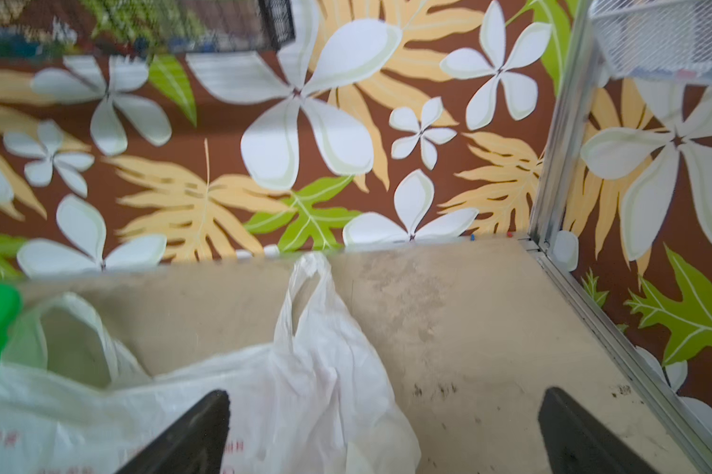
> In the end effector frame, what up/down move lines me up with the bag seen at (321, 447)? No need to be exact.
0.17 m down
> Quick check: fingertips to the bag seen at (321, 447), along the approach axis, how far? No need to be exact.
0.09 m
> how much do we shift the wrist sideways to center the fingers on the bag seen at (321, 447)
No need to be exact.
0.05 m left
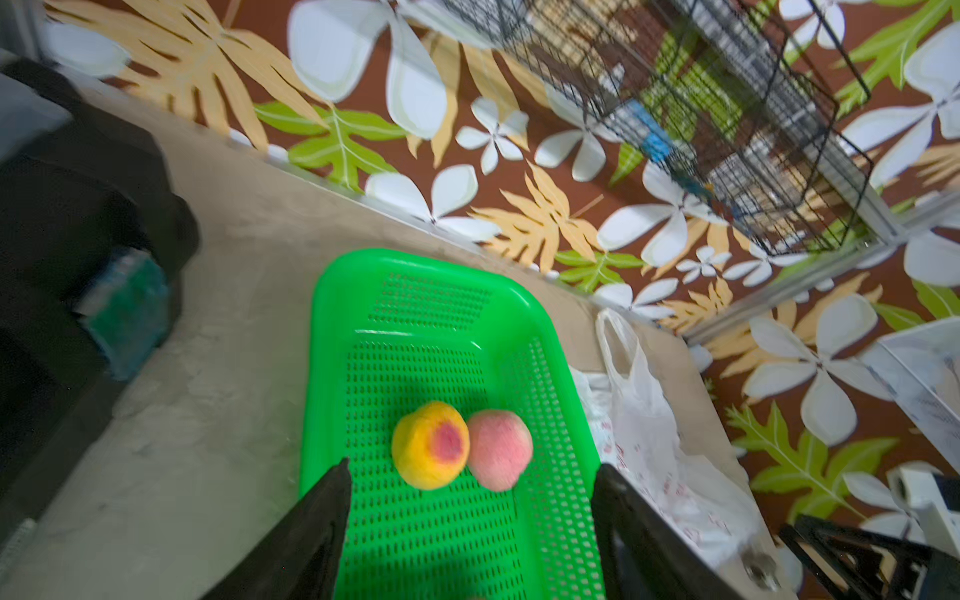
> Quick check: fingertips to the yellow fruit seen at (431, 436), along the approach axis, how far? No need to be exact.
0.14 m
> how much do we shift the wrist sideways to center the fingers on the green perforated basket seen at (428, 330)
No need to be exact.
0.06 m left
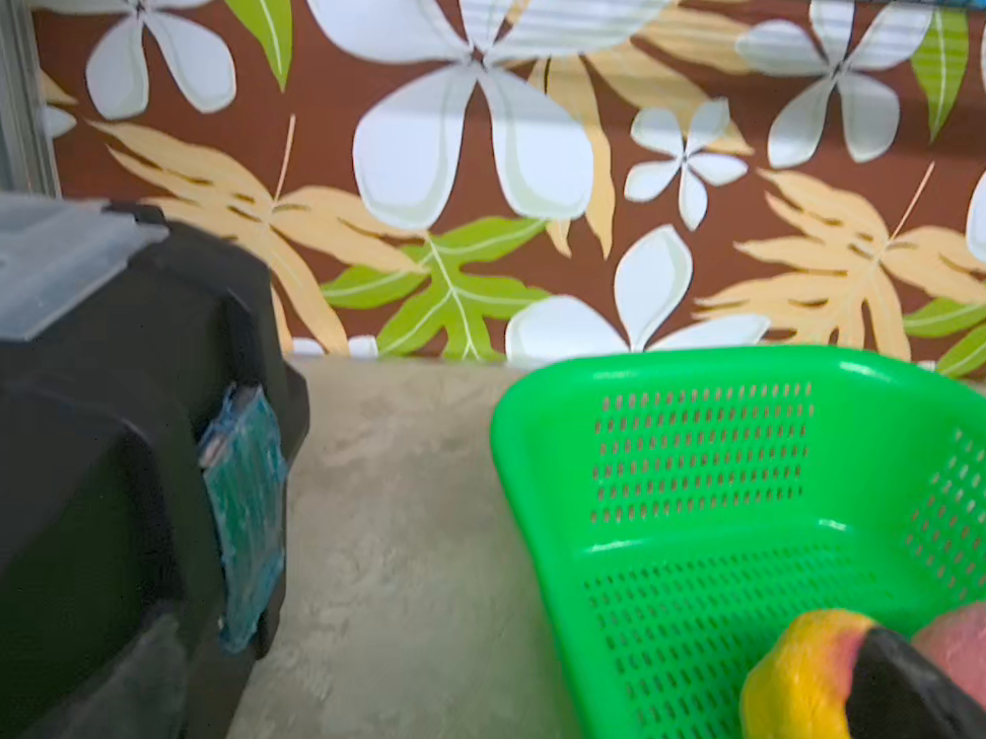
> Quick check: fingertips to the green perforated basket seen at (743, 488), along the approach axis, how far? No need to be exact.
0.24 m
> how much do we shift the wrist sideways to center the fingers on the green perforated basket
No need to be exact.
0.13 m right
